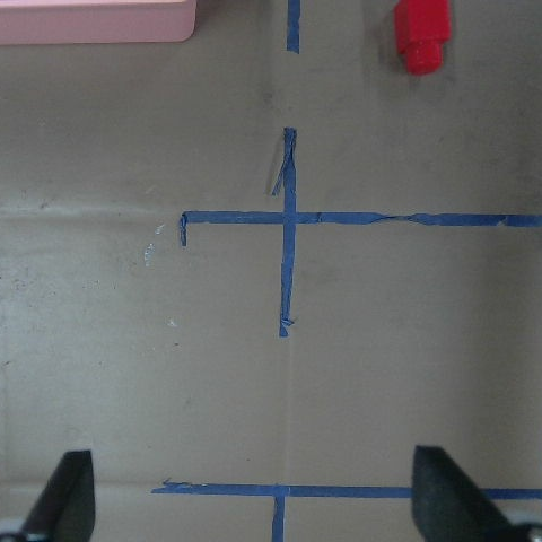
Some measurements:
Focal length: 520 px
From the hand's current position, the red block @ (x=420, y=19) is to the right.
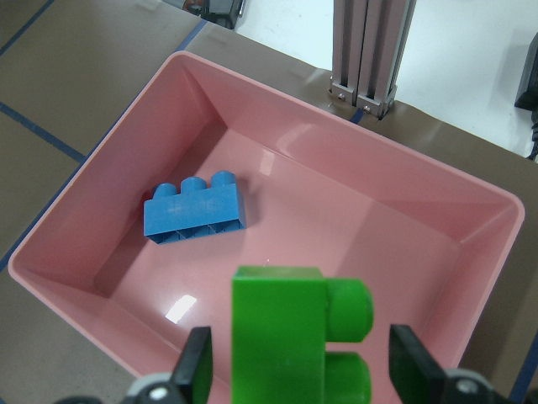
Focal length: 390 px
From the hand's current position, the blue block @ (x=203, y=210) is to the left.
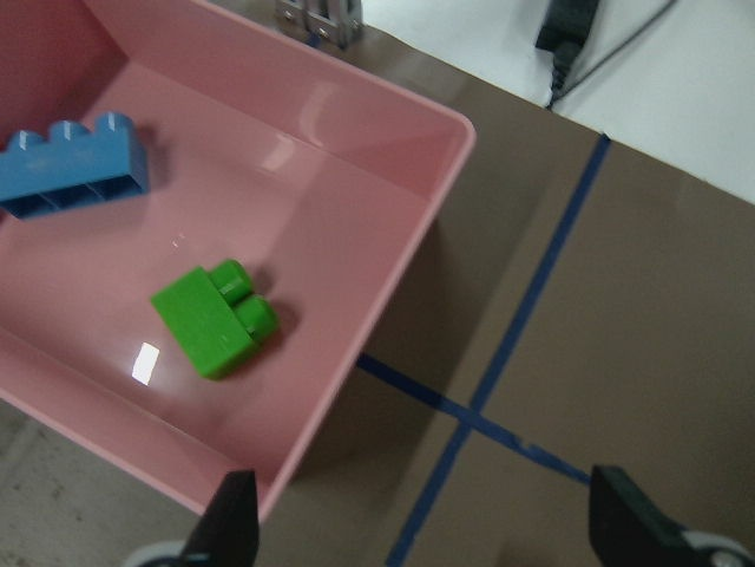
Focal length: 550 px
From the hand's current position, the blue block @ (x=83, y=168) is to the left.
